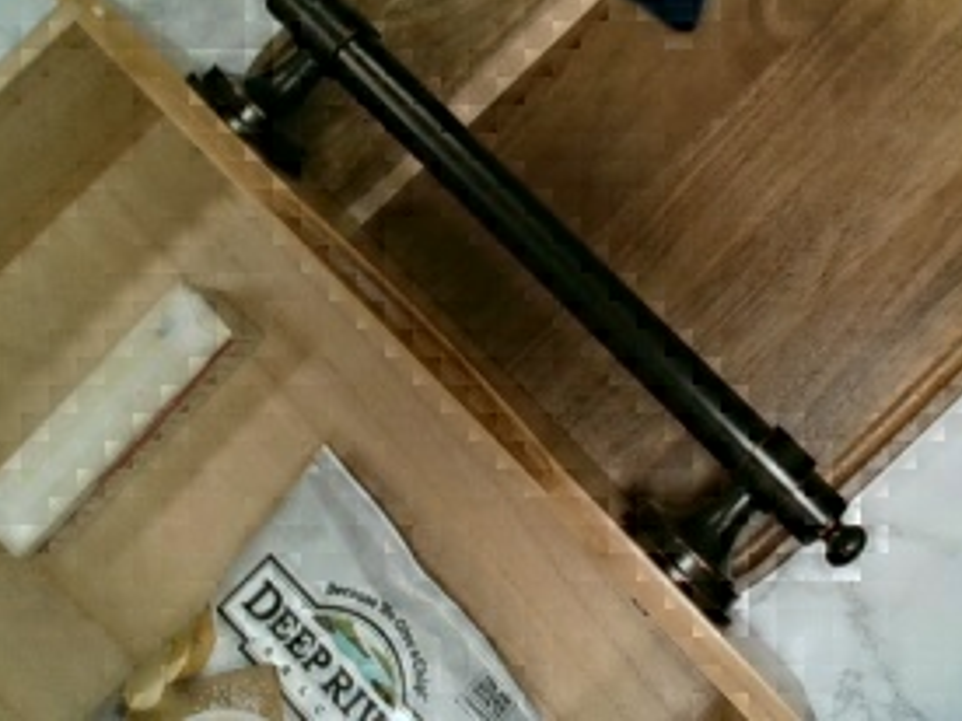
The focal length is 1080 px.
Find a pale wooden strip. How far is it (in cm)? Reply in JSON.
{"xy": [99, 414], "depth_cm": 40.0}
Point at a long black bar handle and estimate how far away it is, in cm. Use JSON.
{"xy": [564, 257], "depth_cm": 37.8}
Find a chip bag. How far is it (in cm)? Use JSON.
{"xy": [362, 645], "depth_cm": 39.4}
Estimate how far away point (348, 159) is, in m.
0.459
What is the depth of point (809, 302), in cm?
44.2
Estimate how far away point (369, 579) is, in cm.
40.2
